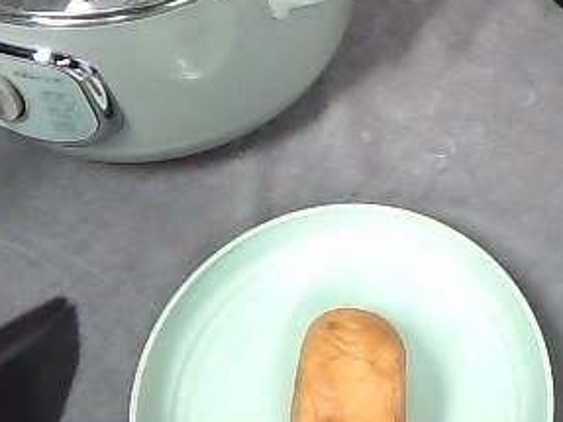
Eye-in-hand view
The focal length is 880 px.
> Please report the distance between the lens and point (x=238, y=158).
21.4 in
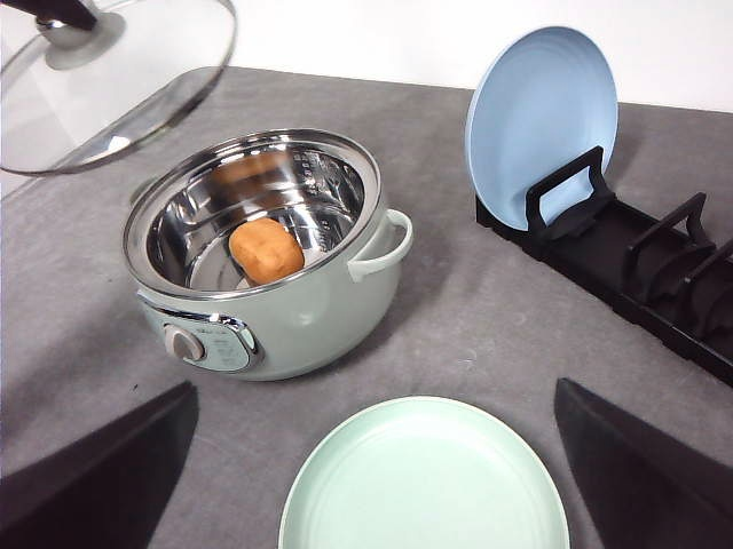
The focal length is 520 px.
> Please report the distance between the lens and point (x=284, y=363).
17.6 in
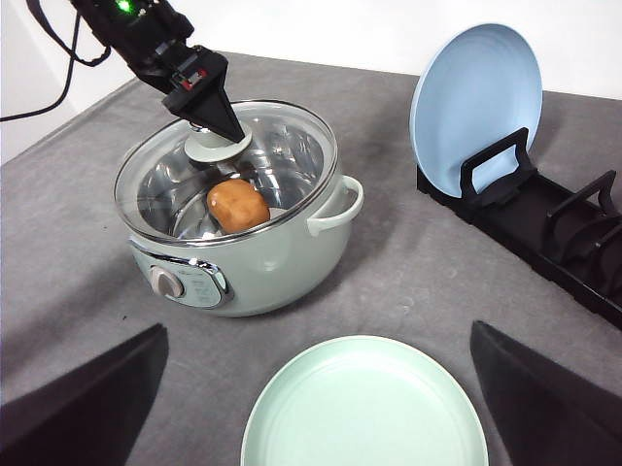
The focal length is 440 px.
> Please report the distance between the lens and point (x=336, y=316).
18.9 in
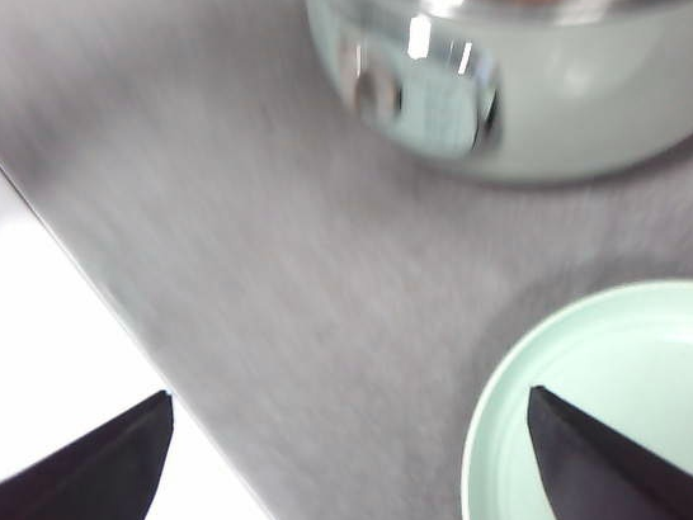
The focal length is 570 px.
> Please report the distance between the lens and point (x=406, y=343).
12.2 in
